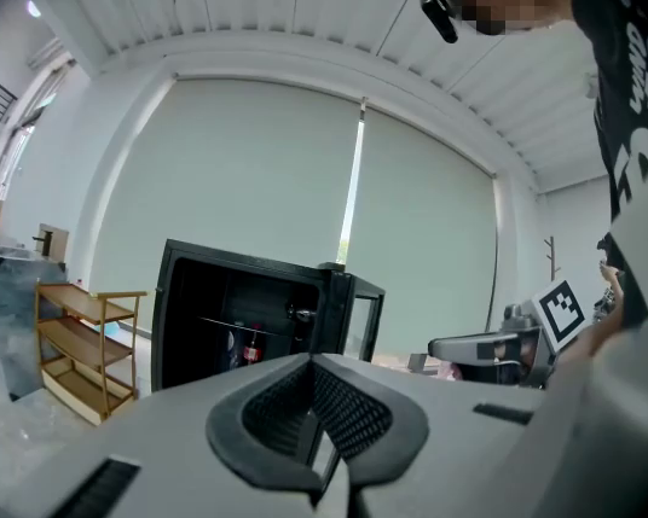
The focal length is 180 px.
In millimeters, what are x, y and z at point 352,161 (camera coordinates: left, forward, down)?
(-217, 1275, -731)

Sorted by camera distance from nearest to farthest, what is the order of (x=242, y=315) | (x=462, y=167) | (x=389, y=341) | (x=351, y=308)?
(x=351, y=308) → (x=242, y=315) → (x=389, y=341) → (x=462, y=167)

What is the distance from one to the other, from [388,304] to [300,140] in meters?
1.335

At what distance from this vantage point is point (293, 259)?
1112 millimetres

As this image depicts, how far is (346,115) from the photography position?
4.317ft

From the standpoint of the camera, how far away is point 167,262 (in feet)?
1.021

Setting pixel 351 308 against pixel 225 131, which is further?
pixel 225 131

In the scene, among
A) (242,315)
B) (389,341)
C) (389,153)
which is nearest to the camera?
(242,315)

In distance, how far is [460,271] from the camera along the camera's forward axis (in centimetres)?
144.3

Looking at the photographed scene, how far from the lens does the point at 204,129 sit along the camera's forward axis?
1036 mm

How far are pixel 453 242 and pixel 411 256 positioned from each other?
1.747 feet

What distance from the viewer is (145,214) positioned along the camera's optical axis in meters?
0.892

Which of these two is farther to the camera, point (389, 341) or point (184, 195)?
point (389, 341)

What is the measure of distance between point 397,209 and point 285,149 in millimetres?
917

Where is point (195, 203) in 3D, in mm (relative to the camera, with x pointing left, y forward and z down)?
(817, 989, -368)

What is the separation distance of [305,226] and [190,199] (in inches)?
30.60

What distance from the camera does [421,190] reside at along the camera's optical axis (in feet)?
4.595

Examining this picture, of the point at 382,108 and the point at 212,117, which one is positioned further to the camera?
the point at 382,108

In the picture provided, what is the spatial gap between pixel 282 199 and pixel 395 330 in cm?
119.5

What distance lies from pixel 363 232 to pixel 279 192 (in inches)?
24.12

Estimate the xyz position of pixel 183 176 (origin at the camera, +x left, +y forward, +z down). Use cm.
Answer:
(93.7, 97.8, -57.1)

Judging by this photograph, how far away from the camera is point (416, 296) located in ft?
4.235

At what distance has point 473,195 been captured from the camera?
1604 mm
